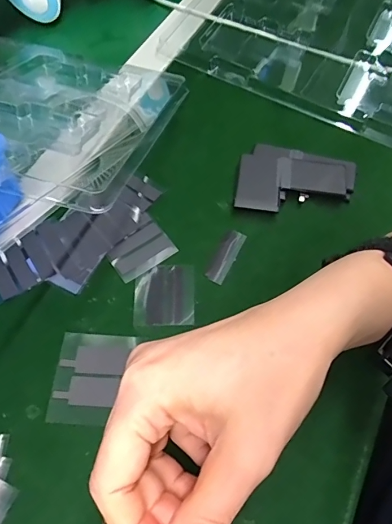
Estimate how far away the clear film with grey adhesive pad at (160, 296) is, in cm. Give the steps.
Opposite edges: (164, 265), (164, 326)
Physical size: about 4.7 cm
Apparent size = 326 - 265 = 61 px
Focal length: about 410 px
Distance = focal length * physical size / apparent size = 410 * 4.7 / 61 = 31.6 cm
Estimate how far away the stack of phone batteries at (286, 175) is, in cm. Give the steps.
Opposite edges: (238, 174), (353, 192)
Physical size: about 10.4 cm
Apparent size = sqrt((353 - 238)^2 + (192 - 174)^2) = 116 px
Distance = focal length * physical size / apparent size = 410 * 10.4 / 116 = 36.8 cm
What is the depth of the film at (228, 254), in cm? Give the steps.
Opposite edges: (238, 232), (211, 281)
Physical size: about 4.6 cm
Apparent size = sqrt((238 - 211)^2 + (281 - 232)^2) = 56 px
Distance = focal length * physical size / apparent size = 410 * 4.6 / 56 = 33.7 cm
